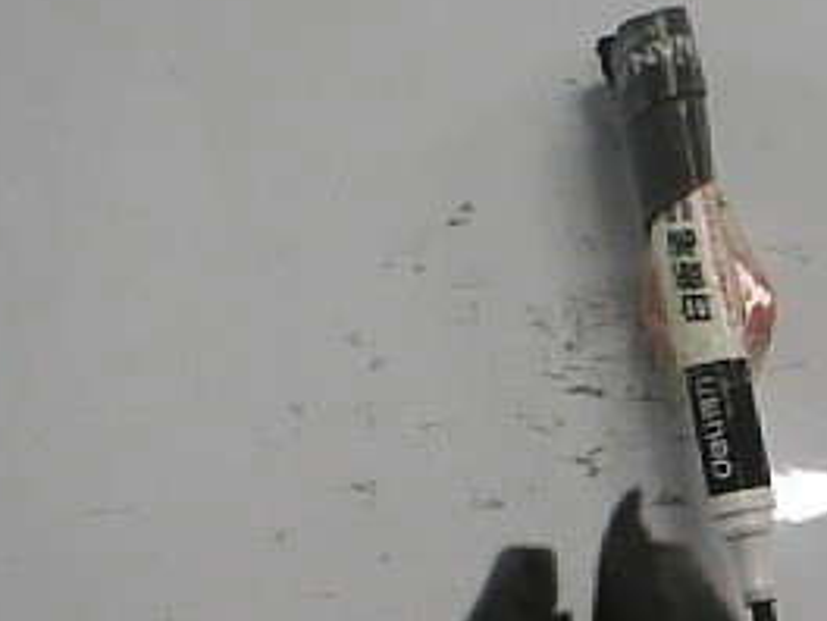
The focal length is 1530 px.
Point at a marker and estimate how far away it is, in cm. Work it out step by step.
Position in the image: (709, 283)
Opposite edges: (638, 16), (771, 529)
Size in pixels = sqrt((771 - 638)**2 + (529 - 16)**2) = 530 px
True size ~ 11.4 cm
Distance from the camera = focal length * true size / size in pixels = 1530 * 11.4 / 530 = 32.9 cm
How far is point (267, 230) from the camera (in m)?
0.35
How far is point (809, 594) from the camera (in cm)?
34.2
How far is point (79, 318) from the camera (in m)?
0.35
